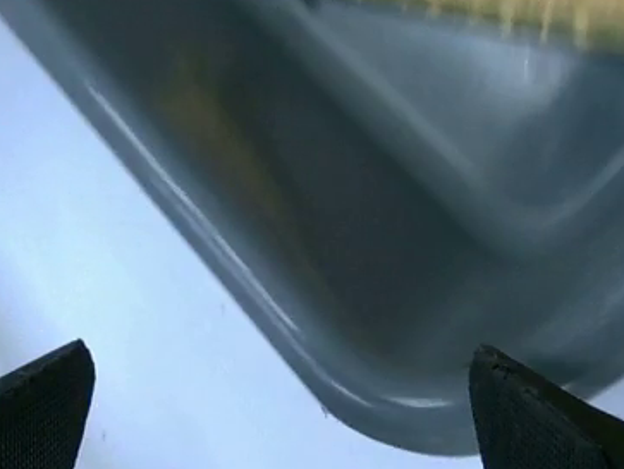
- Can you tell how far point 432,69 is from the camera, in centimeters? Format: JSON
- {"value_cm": 31.6}
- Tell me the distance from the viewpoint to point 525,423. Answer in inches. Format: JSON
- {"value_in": 4.4}
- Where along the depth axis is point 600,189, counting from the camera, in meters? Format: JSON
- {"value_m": 0.283}
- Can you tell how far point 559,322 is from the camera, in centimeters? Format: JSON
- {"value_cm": 16.5}
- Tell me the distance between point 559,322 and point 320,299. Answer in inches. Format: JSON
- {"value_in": 2.6}
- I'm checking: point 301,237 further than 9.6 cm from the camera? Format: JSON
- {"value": true}
